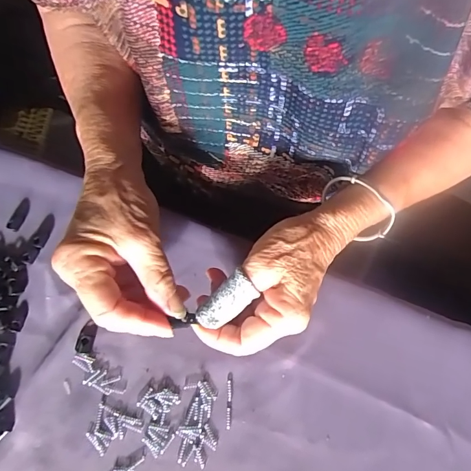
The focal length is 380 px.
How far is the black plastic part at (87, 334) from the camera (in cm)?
31.0
